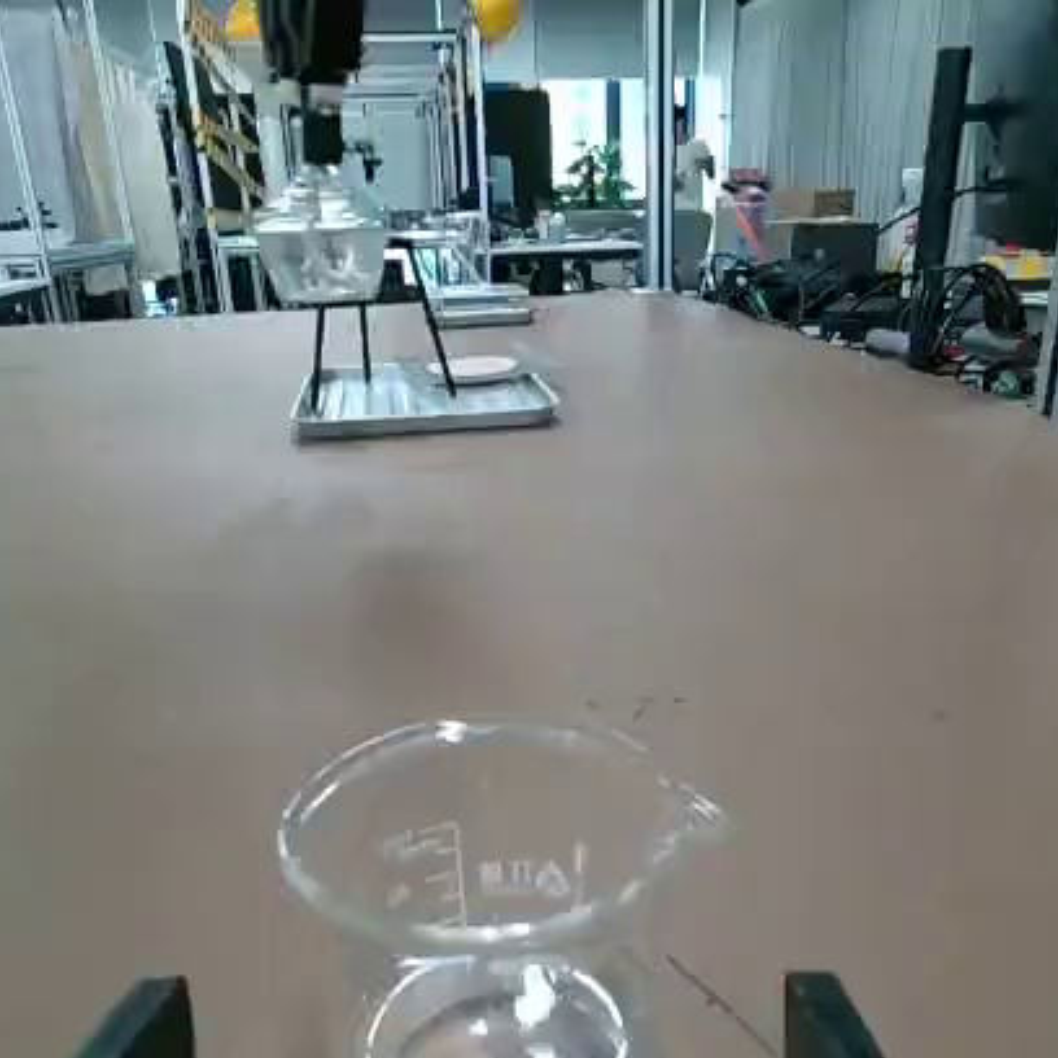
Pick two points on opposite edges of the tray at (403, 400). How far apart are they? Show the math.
Physical span ≈ 20.5 cm
Opposite edges: (293, 405), (549, 387)
Apparent span = √((549 − 293)² + (405 − 387)²) = 257 px
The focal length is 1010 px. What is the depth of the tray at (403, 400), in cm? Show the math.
Distance = focal length × physical span ÷ apparent span = 1010 × 20.5 ÷ 257 = 80.6 cm
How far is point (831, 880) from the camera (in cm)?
24.2
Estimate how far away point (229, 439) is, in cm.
72.6
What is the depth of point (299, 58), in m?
0.565
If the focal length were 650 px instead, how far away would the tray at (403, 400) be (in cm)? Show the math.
Distance = focal length × physical span ÷ apparent span = 650 × 20.5 ÷ 257 = 51.8 cm
